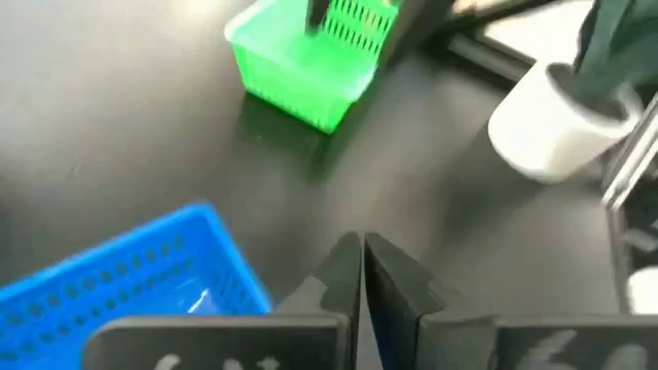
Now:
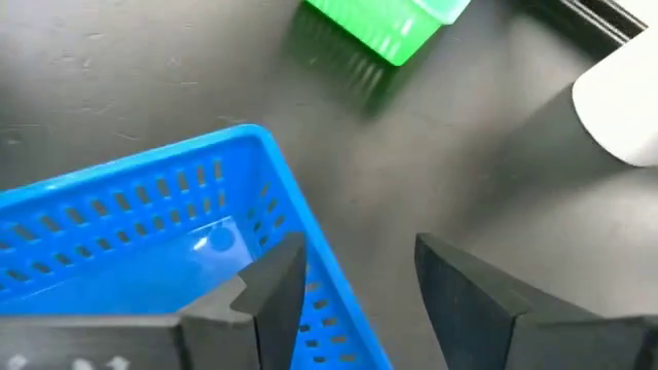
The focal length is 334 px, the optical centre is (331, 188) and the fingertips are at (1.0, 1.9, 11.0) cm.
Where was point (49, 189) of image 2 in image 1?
[48, 276]
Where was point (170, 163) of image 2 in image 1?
[137, 243]
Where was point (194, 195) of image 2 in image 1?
[163, 263]
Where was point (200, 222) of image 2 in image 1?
[173, 282]
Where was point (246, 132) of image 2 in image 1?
[192, 212]
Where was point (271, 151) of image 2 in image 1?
[214, 225]
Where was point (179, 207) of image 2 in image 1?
[152, 273]
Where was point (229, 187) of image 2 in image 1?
[190, 253]
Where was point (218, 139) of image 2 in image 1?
[171, 220]
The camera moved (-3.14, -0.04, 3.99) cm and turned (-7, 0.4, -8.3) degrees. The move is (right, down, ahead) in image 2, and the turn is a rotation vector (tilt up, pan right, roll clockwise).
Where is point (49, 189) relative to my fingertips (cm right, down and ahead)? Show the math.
In image 1: (48, 276)
Lens distortion: small
Corrected for the turn = (48, 276) rotated by (7, -0.4, 8.3) degrees = (42, 193)
Parallax in x = 42 − 49 = -7 px, too small to triangulate
Depth by eye ≈ 9.5 cm
Right of the camera = (x − centre x) × depth / focal length = (49 − 331) × 9.5 / 334 = -8.0 cm
Down from the camera = (y − centre y) × depth / focal length = (189 − 188) × 9.5 / 334 = 0.0 cm
Offset = (right, down, depth) − fingertips = (-8.0, 0.0, 9.5) − (1.0, 1.9, 11.0) = (-9.0, -1.9, -1.5) cm
Between the fingers? no
